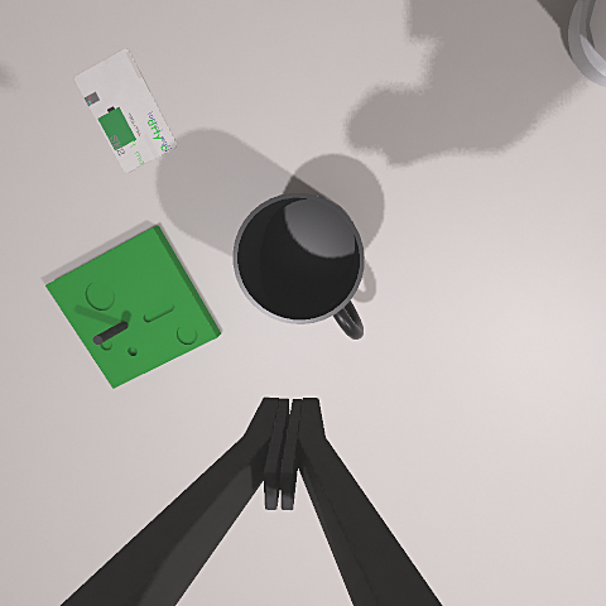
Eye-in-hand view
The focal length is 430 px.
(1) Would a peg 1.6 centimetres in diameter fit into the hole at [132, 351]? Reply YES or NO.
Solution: NO
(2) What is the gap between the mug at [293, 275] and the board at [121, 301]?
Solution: 7.3 centimetres
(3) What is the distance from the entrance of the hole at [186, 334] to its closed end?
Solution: 0.3 centimetres
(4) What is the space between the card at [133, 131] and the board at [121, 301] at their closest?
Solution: 5.2 centimetres
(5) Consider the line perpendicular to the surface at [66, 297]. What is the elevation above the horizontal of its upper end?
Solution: 90 degrees
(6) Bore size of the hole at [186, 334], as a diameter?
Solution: 2.0 centimetres
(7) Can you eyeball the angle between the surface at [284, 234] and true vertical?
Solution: 90 degrees
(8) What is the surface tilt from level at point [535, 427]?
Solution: 0 degrees
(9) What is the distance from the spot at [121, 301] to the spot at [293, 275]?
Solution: 15.9 centimetres
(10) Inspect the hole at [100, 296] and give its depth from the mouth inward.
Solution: 0.3 centimetres
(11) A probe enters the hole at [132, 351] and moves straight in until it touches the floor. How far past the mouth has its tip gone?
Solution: 0.5 centimetres
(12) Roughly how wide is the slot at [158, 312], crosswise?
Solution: 0.8 centimetres
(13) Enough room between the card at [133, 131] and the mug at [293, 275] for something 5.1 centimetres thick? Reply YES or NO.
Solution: YES
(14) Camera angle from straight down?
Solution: 14 degrees
